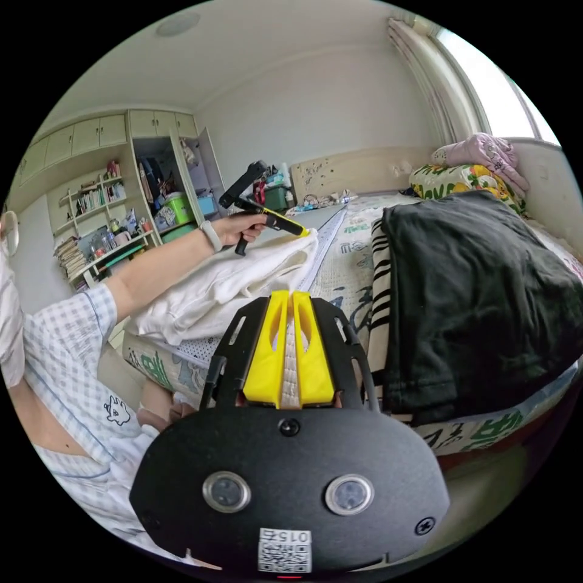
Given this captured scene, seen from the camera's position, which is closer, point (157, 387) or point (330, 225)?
point (157, 387)

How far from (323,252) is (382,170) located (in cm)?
242.9

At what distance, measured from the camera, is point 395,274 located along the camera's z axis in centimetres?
19.2

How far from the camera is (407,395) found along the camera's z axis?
0.10 m

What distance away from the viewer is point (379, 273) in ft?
0.75

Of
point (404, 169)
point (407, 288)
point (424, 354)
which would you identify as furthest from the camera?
point (404, 169)

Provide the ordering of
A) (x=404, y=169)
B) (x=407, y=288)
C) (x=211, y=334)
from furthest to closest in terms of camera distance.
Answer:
(x=404, y=169) → (x=211, y=334) → (x=407, y=288)

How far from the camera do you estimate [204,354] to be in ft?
0.79

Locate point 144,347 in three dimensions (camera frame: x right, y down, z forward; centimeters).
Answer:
(-40.3, 14.1, 35.3)

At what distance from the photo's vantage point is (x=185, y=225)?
7.682 feet

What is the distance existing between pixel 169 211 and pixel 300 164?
6.940 feet

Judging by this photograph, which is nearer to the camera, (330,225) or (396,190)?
(330,225)

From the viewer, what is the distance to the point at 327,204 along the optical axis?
1806 millimetres

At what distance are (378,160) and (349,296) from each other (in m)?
2.66

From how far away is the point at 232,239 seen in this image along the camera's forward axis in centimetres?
39.1

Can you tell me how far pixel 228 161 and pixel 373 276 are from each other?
328.8cm

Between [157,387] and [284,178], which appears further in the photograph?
[284,178]

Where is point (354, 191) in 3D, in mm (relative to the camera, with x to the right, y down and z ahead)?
(886, -1470, 2084)

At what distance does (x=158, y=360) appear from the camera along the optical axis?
32.3cm

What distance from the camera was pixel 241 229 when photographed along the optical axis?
38.0 centimetres

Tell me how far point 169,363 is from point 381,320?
0.40 metres

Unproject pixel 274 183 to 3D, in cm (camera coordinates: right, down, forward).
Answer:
(-24.4, -158.1, 211.5)

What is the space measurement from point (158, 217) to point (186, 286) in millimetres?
2469
